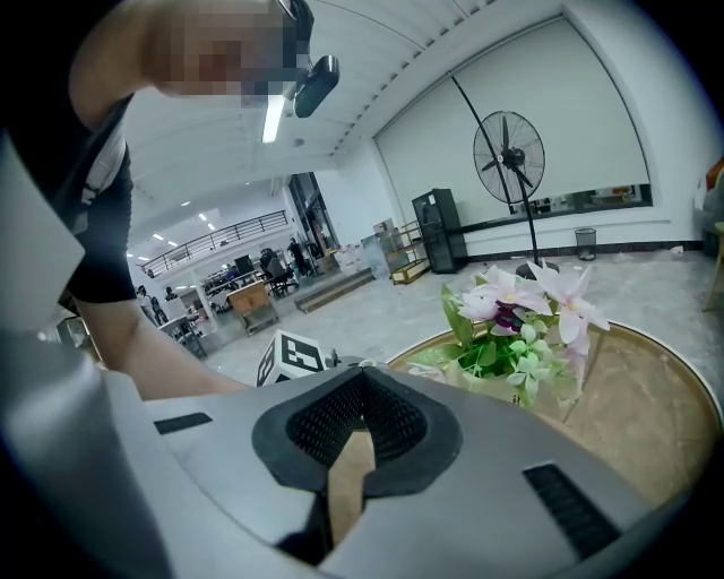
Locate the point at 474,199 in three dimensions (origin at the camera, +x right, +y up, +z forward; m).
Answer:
(1.539, 1.164, 1.970)

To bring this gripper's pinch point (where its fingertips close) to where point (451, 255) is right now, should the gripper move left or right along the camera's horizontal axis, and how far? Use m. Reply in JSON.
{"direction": "right", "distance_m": 1.127}

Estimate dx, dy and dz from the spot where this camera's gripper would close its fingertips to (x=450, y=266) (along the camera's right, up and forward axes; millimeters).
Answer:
(1140, 281, 1947)

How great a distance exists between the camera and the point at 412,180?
258.9 cm

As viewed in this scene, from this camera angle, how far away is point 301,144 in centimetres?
217.0

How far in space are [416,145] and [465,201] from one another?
120.2 centimetres

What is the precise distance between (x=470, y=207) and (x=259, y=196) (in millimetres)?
5346

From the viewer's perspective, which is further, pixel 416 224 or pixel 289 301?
pixel 289 301

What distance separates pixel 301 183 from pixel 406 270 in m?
4.480

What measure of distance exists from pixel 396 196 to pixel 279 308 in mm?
3107

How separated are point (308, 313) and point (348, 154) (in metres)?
3.354

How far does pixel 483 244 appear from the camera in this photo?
195.6 centimetres

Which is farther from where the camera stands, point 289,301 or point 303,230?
point 303,230

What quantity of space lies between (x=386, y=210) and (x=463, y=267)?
1.780 metres

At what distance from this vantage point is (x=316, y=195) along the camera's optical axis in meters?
4.654

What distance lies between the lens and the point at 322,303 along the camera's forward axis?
9.459 ft

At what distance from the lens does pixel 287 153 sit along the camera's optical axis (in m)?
2.730

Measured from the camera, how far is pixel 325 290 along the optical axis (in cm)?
315.6

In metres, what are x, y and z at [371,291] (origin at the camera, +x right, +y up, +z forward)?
(0.139, -0.113, 2.676)

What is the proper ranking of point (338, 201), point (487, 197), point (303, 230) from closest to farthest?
point (487, 197) < point (338, 201) < point (303, 230)

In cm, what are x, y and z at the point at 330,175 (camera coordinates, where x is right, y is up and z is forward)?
(-81.2, 276.0, 389.9)

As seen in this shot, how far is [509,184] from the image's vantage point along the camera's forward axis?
1.142 meters

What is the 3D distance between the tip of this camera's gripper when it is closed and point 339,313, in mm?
2144

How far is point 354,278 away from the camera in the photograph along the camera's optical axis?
3.431 m

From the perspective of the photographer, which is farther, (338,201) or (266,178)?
(338,201)

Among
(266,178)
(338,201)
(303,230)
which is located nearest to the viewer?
(266,178)

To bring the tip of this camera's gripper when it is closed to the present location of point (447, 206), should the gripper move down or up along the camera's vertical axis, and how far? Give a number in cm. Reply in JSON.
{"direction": "up", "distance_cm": 103.4}
